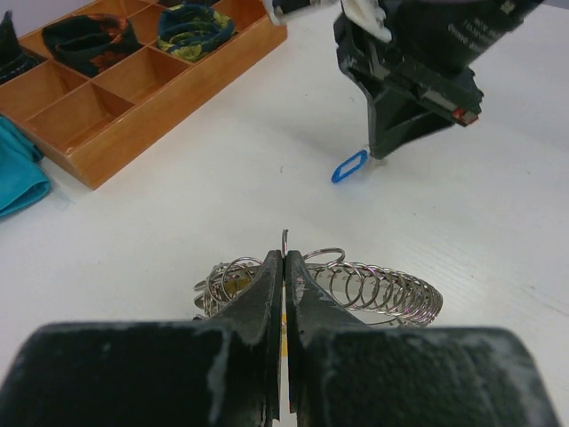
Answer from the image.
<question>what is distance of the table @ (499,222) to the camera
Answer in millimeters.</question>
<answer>306 millimeters</answer>
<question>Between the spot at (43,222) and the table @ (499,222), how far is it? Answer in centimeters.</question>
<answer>42.6 centimeters</answer>
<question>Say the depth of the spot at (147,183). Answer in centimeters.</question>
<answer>35.4 centimeters</answer>
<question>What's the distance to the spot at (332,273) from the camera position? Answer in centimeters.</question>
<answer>15.2 centimeters</answer>
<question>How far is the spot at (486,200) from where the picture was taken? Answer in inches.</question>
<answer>12.6 inches</answer>
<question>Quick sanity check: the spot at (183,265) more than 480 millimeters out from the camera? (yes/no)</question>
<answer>no</answer>
